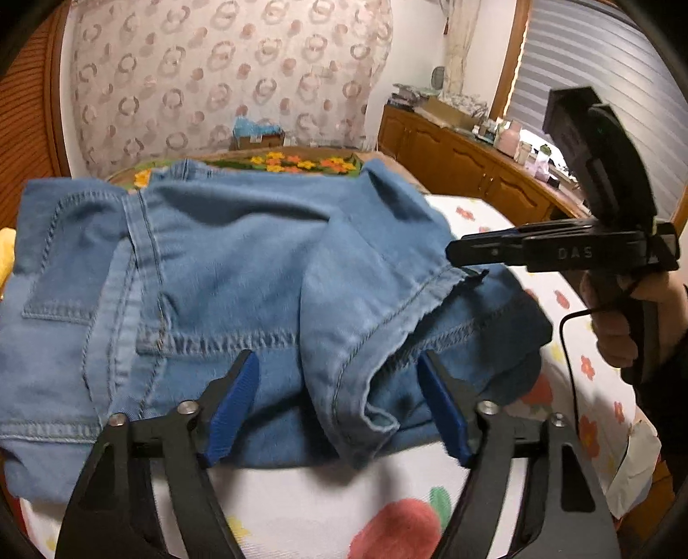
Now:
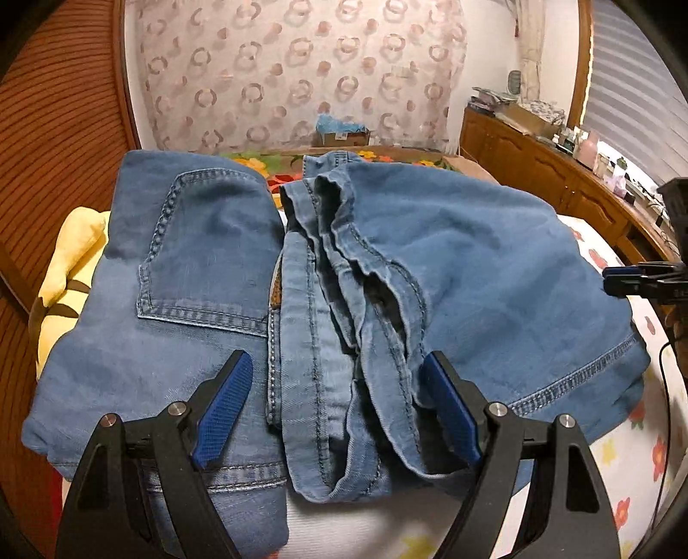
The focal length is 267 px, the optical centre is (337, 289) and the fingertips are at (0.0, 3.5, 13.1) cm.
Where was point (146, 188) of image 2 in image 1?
[38, 213]
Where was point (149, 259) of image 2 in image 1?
[40, 272]
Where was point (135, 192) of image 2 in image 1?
[31, 217]
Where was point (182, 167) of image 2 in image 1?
[61, 193]
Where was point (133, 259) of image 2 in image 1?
[30, 273]
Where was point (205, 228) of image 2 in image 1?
[77, 242]
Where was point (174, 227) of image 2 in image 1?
[57, 244]
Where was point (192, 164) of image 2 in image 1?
[68, 190]
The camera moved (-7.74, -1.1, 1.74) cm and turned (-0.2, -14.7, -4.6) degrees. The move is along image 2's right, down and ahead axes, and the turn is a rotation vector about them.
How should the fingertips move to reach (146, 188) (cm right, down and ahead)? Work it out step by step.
Same point in image 1: (38, 213)
Lens distortion: too large to triangulate
Depth ≈ 15.1 cm
Right of the camera ≈ -14.3 cm
Down from the camera ≈ -7.6 cm
From the fingertips = (right, down, depth) − fingertips = (-14.3, -7.6, 15.1) − (0.0, 3.5, 13.1) = (-14.3, -11.1, 2.0) cm
Would closing now pinch that exact spot? no
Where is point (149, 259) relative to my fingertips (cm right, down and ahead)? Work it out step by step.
Same point in image 1: (40, 272)
Lens distortion: too large to triangulate
Depth ≈ 15.1 cm
Right of the camera ≈ -13.0 cm
Down from the camera ≈ -2.1 cm
From the fingertips = (right, down, depth) − fingertips = (-13.0, -2.1, 15.1) − (0.0, 3.5, 13.1) = (-13.0, -5.6, 2.0) cm
Would closing now pinch that exact spot? no
